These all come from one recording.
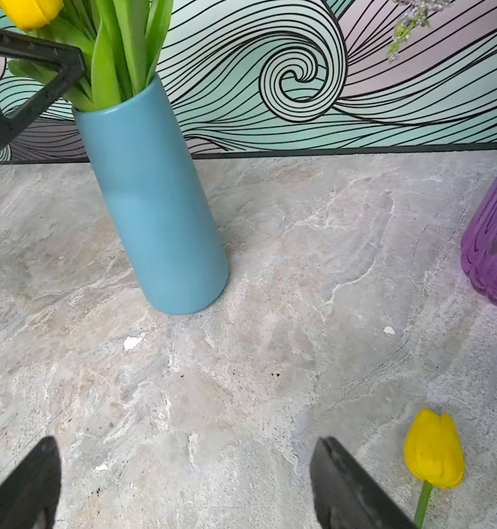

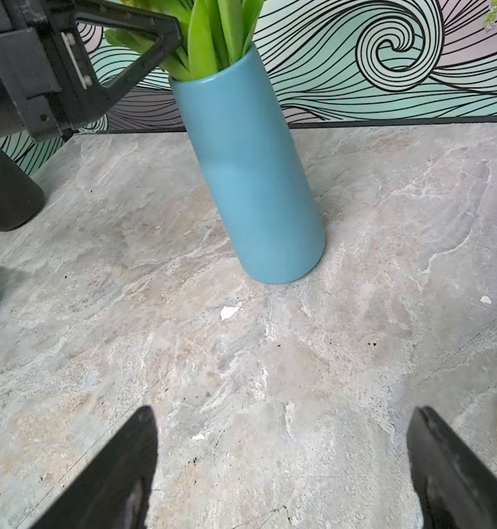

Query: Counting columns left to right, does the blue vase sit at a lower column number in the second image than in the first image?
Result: no
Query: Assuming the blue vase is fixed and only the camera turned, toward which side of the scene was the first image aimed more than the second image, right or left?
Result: right
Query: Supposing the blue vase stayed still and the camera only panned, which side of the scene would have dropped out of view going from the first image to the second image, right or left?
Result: right
